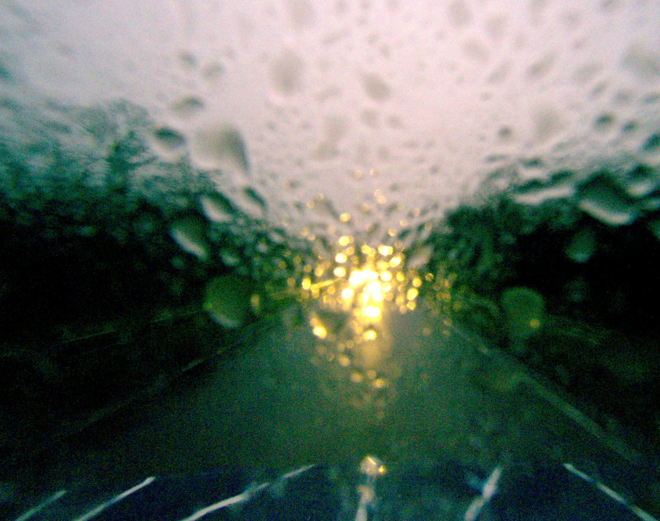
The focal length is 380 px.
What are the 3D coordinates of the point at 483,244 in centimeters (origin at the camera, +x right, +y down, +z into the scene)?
(1302, -134, 3053)

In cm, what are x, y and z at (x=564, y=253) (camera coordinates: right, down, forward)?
(1090, -33, 1629)

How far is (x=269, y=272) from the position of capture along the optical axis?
4976 centimetres

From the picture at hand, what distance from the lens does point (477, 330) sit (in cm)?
947

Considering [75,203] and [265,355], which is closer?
[265,355]

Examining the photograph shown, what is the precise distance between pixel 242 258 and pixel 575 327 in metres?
39.7

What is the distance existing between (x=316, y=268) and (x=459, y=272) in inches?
1715

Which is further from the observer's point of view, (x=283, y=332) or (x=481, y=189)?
(x=481, y=189)

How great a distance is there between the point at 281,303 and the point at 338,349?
411 inches

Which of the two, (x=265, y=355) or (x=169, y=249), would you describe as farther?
(x=169, y=249)

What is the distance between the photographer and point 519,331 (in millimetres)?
8810

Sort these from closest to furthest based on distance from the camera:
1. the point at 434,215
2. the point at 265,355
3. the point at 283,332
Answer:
the point at 265,355 < the point at 283,332 < the point at 434,215

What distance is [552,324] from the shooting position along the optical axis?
10.1 meters

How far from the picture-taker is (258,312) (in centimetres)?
1442

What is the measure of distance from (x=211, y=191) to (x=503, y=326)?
4117 centimetres

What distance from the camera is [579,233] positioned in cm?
1378

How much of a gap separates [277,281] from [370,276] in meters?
12.6

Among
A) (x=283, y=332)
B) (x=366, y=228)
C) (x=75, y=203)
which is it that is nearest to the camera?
(x=366, y=228)

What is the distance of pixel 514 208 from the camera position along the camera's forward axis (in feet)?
83.6

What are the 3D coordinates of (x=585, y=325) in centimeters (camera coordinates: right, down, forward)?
(766, 196, 1035)

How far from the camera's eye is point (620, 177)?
41.9 ft

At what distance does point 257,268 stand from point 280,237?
5.32 metres

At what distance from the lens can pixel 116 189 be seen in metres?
42.1
